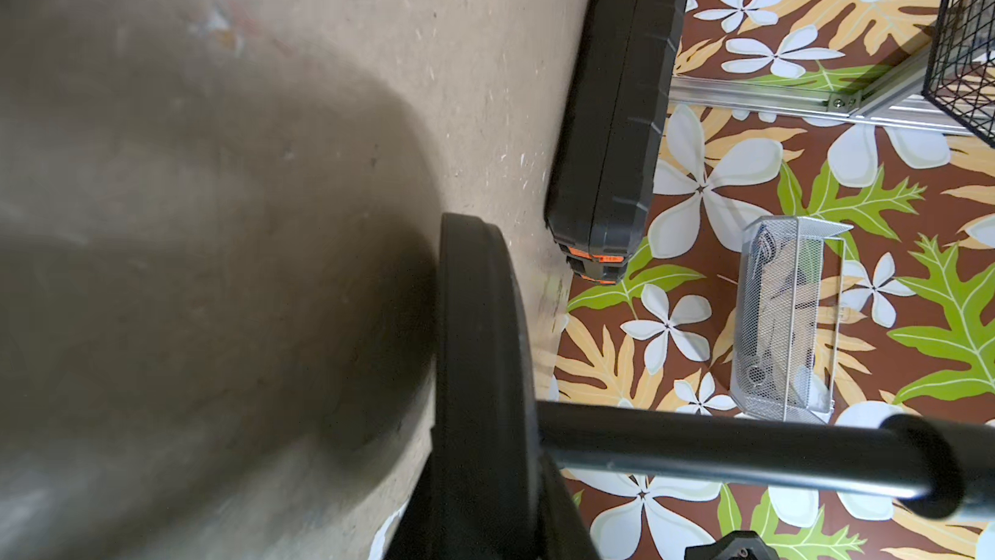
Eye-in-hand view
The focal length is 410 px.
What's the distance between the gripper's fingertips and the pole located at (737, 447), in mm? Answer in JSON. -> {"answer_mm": 65}
